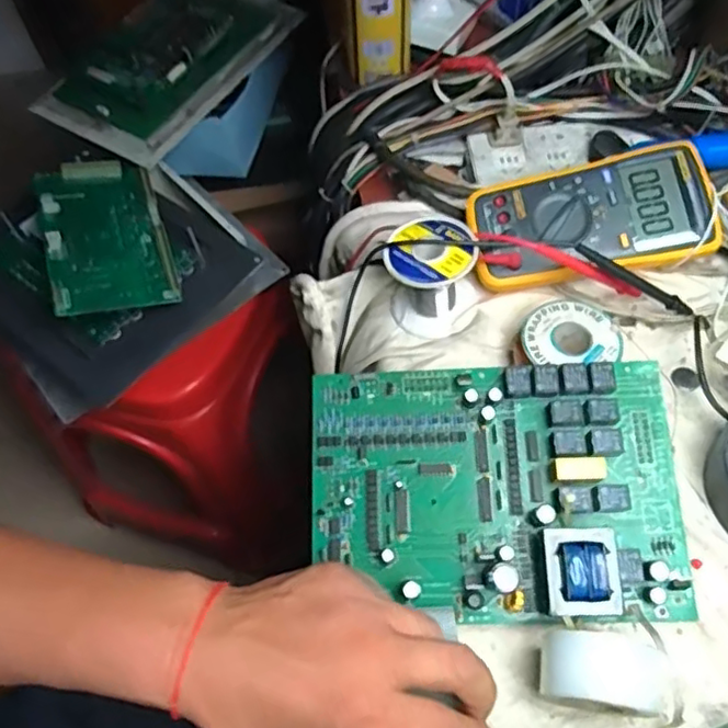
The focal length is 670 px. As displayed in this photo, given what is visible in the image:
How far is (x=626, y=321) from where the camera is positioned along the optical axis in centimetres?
50.7

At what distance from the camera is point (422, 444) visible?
43.8 centimetres

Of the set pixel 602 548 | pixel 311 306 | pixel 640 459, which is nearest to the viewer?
pixel 602 548

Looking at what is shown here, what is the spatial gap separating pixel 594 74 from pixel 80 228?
20.38 inches

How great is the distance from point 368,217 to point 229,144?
0.331 meters

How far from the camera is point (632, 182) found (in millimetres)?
503

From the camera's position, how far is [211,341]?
748 millimetres

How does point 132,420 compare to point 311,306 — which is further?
point 132,420

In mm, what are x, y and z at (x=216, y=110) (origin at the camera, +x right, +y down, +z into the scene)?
(-175, -301, 799)

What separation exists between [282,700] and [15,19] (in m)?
1.808

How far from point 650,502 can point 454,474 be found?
0.120m

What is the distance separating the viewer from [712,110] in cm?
55.0

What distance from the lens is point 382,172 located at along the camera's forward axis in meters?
0.618

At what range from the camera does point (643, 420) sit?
1.402 ft

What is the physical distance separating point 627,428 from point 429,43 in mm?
475

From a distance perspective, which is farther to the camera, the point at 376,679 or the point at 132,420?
the point at 132,420

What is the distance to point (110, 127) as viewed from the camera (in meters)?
0.805

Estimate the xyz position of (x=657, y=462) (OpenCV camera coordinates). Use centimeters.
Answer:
(18.3, 6.1, 42.0)

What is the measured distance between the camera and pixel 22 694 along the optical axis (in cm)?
50.1

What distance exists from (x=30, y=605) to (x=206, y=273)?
46.5 cm

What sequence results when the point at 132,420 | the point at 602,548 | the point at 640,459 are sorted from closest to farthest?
the point at 602,548 < the point at 640,459 < the point at 132,420

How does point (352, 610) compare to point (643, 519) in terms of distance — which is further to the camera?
point (643, 519)

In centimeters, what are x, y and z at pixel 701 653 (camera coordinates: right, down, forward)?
(19.4, 16.7, 38.7)
